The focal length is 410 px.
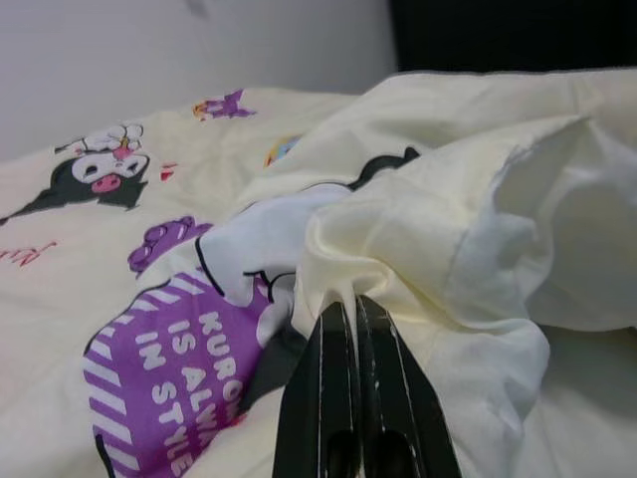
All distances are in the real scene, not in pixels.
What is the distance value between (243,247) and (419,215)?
0.397ft

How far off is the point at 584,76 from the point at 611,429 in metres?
0.17

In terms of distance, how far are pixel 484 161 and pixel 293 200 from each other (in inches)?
3.93

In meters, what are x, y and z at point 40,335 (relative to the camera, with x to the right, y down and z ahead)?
(-0.239, 0.080, 0.344)

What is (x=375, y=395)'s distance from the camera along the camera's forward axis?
0.07m

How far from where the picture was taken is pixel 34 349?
33.1 cm

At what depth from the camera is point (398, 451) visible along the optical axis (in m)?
0.07

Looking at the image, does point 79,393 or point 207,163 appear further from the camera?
point 207,163

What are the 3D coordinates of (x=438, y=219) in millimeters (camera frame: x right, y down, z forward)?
(31, -5, 107)

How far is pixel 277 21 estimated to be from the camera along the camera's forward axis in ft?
2.90

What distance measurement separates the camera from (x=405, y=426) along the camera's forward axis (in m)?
0.07

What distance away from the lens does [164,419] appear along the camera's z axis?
0.569 feet

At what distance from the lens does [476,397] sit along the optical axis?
95 mm

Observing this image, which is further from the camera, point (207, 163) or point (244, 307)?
point (207, 163)

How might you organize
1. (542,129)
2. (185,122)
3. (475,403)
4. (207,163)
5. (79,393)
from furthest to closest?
(185,122)
(207,163)
(79,393)
(542,129)
(475,403)

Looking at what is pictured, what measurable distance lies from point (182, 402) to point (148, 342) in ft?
0.10

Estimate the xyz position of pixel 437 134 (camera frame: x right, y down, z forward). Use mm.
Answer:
(60, -55, 210)

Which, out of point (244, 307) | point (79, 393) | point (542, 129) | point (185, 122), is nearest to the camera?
point (542, 129)

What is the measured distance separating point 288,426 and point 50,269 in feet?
1.50

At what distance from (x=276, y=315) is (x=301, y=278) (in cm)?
8.0

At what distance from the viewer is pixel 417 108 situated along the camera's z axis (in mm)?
215

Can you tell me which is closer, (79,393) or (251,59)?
(79,393)

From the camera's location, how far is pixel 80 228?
1.629ft
